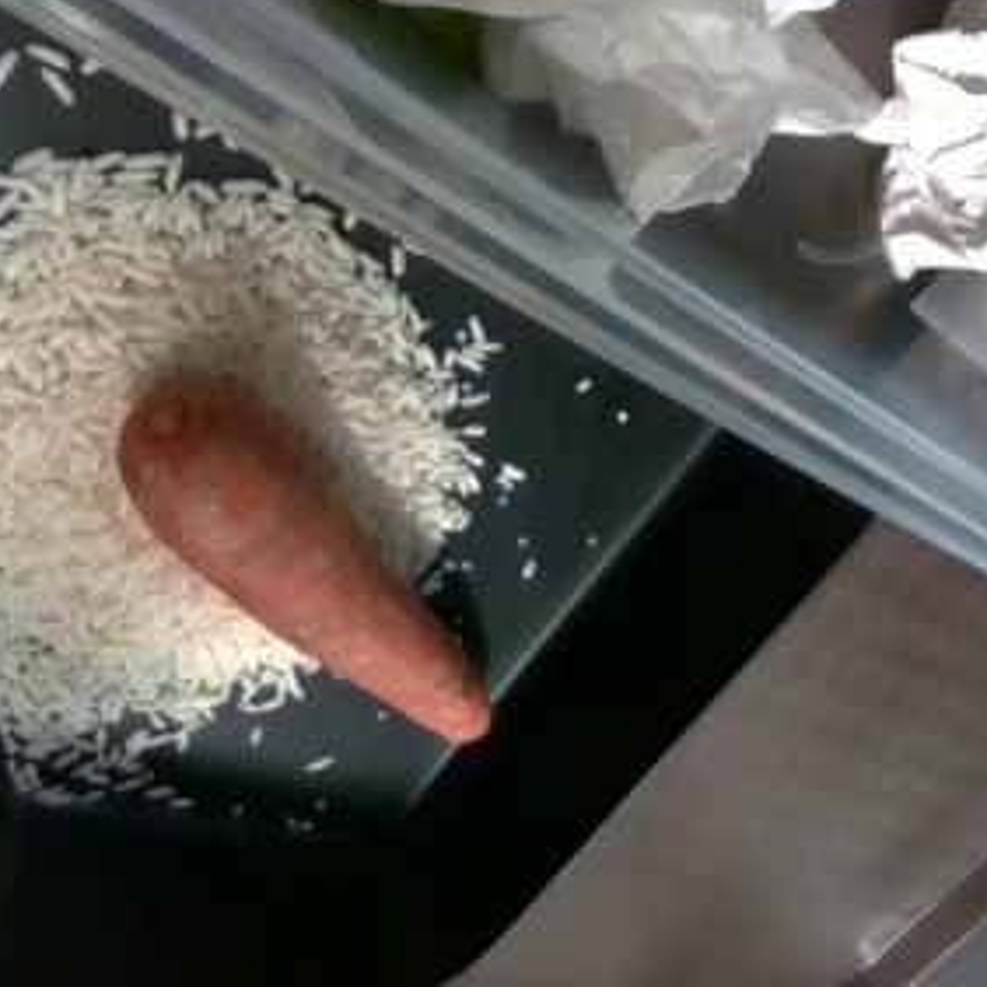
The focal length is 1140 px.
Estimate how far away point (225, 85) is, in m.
0.169
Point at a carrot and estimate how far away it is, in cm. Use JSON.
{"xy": [225, 484], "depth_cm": 18.0}
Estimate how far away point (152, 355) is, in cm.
19.4
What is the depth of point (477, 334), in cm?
22.1
